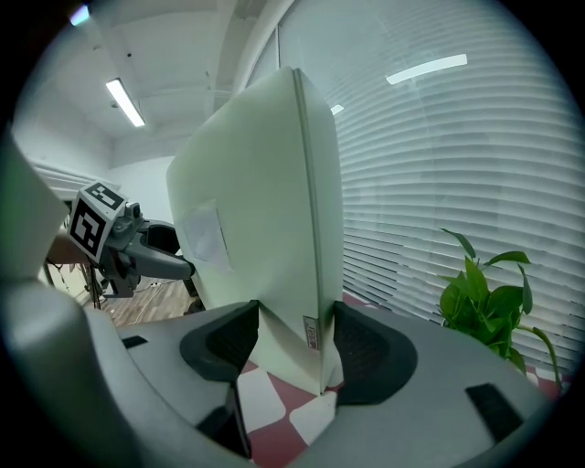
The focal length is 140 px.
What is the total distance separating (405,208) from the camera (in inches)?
9.51

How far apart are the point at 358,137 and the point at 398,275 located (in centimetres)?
35.7

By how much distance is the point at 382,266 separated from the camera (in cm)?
30.5

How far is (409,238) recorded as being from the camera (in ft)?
0.793

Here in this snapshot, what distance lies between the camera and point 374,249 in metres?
0.324

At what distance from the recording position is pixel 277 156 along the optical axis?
6.5cm

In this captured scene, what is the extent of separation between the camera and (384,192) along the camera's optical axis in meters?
0.278

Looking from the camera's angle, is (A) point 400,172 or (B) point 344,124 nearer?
(A) point 400,172

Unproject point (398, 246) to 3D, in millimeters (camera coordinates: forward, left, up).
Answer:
(266, -234, -31)

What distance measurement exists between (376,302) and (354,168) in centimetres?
36.6

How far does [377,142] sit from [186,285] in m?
2.161

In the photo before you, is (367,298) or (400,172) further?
(367,298)

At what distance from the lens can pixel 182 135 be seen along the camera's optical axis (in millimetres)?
2354

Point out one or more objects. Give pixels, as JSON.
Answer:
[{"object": "plant", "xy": [483, 284]}]

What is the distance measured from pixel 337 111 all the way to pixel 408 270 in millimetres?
471

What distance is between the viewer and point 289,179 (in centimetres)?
6.6

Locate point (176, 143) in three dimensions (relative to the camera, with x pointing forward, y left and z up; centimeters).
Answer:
(232.8, 275.8, 211.9)

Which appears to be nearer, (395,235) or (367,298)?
(395,235)
